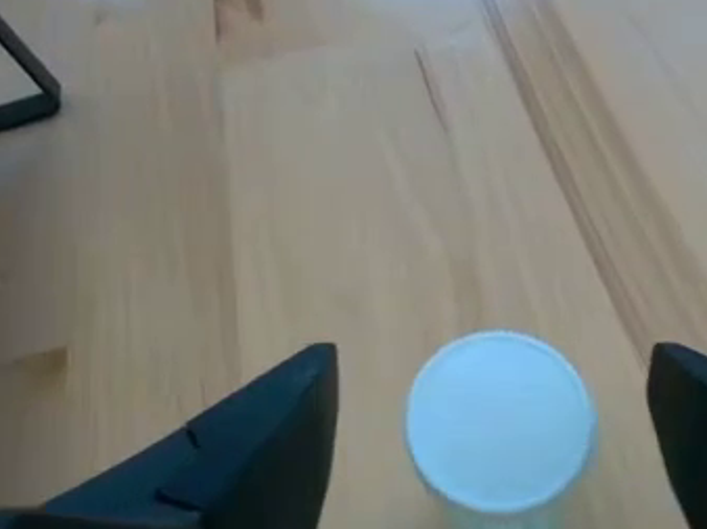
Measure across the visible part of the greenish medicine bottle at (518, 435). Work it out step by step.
Real size ≈ 2.6 cm
Edges: (430, 491), (588, 392)
Apparent size = √((588 - 430)² + (491 - 392)²) = 186 px
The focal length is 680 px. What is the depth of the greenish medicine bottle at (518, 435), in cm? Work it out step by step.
Depth = focal length × real size / apparent size = 680 × 2.6 / 186 = 9.5 cm
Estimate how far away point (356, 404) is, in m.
0.163
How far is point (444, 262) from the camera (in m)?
0.183
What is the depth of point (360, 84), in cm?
22.4
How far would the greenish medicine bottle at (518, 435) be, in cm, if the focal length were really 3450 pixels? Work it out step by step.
Depth = focal length × real size / apparent size = 3450 × 2.6 / 186 = 48.2 cm
